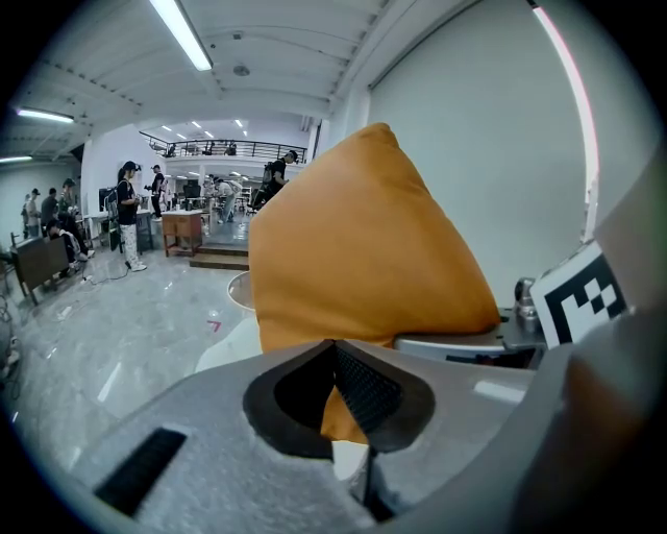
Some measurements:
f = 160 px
- From where the camera sits, does the surface at (197, 335) lie nearer than the surface at (462, 192)?
A. Yes B. No
- B. No
- Give me the range from the camera to the surface at (347, 126).
A. 56.2 inches B. 26.1 inches
- A. 56.2 inches
- Kindly provide the distance between the surface at (347, 126) and the surface at (197, 335).
A. 98.6 inches B. 63.1 inches C. 40.3 inches D. 154.2 inches
- A. 98.6 inches
- Which is nearer in depth, the surface at (214, 340) or the surface at (450, 275)?
A. the surface at (450, 275) B. the surface at (214, 340)
- A. the surface at (450, 275)
- Tell me which of the surface at (344, 129) and the surface at (312, 346) is more distant from the lens.
A. the surface at (312, 346) B. the surface at (344, 129)
- B. the surface at (344, 129)
- The surface at (344, 129) and the surface at (214, 340): distance?
A. 222.0 inches B. 96.0 inches C. 63.2 inches D. 146.0 inches
- B. 96.0 inches
- If I drew a straight line from the surface at (462, 192) to the surface at (450, 275), how long would it be?
A. 88.5 inches B. 27.0 inches C. 40.1 inches D. 59.6 inches
- B. 27.0 inches
